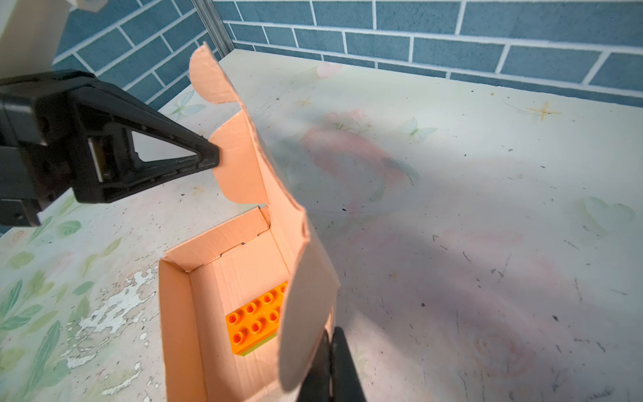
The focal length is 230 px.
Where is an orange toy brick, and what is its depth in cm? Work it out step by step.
Position in the image: (253, 321)
Opposite edges: (251, 301), (271, 337)
Apparent span = √((271 − 251)² + (337 − 301)²) = 41 px
Real span ≈ 3.5 cm
Depth = focal length × real span / apparent span = 230 × 3.5 / 41 = 19.6 cm
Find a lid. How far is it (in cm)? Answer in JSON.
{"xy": [248, 180], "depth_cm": 19.6}
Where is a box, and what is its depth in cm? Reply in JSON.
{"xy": [264, 249], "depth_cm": 25.2}
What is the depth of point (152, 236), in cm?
31.1
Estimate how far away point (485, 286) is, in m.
0.196
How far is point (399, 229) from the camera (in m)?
0.239
